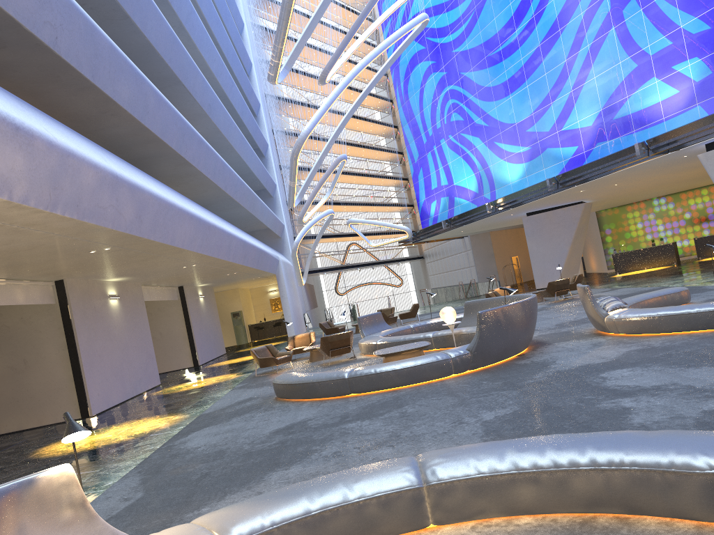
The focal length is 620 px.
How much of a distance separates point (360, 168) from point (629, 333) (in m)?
43.8

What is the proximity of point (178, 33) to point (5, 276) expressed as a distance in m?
12.3

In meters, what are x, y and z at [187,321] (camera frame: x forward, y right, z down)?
(25.87, -7.08, 1.38)

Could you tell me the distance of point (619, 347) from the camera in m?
9.98

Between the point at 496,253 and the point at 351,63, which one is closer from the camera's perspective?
the point at 496,253

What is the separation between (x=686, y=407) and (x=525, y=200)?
22.0 metres

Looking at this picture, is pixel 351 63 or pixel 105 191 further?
pixel 351 63

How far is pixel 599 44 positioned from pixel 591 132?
3.26m

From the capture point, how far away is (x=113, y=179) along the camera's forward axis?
9.41 m

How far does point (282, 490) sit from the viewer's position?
437 centimetres

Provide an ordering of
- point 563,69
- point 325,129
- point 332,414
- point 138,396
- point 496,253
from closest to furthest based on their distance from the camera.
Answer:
point 332,414 < point 138,396 < point 563,69 < point 496,253 < point 325,129

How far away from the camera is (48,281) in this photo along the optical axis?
48.7ft

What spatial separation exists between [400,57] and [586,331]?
3100 cm

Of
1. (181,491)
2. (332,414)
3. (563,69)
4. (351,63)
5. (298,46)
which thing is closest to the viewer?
(181,491)

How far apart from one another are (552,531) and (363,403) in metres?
5.79

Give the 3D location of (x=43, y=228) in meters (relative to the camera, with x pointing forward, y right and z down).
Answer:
(8.69, -4.41, -0.85)

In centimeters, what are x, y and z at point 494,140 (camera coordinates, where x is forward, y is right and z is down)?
(3119, 691, -749)

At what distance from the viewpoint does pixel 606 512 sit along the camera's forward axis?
382 centimetres

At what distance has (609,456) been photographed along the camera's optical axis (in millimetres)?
3822

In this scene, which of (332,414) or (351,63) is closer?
(332,414)

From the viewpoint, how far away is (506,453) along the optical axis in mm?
4219

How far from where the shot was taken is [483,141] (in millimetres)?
32104

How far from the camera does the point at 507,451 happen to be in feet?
13.9
